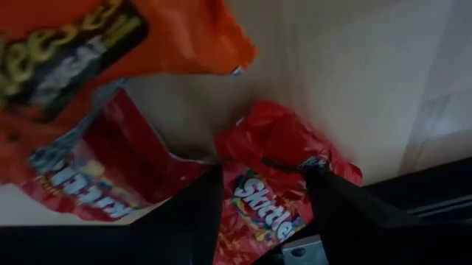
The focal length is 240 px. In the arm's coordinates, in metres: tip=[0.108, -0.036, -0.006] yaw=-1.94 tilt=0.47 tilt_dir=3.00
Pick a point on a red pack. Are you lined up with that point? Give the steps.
Red pack: pixel (267, 202)
Where the gripper would land: (262, 174)
Error right in the image ~ 0.001 m
Error up in the image ~ -0.007 m
Image right, in the arm's axes = (cos(yaw), sin(yaw)) = (cos(-1.94), sin(-1.94)) = (-0.361, -0.933)
Image up, in the arm's axes = (-sin(yaw), cos(yaw)) = (0.933, -0.361)
Move = error right * image right + error up * image up = 0.001 * (-0.361, -0.933) + (-0.007) * (0.933, -0.361) = (-0.007, 0.002) m
Target = tip + move = (0.108, -0.036) + (-0.007, 0.002) = (0.101, -0.034) m
Length of the move = sqrt((-0.007)**2 + 0.002**2) = 0.007 m
Lined up (within 0.02 m)? 0.007 < 0.02, so yes
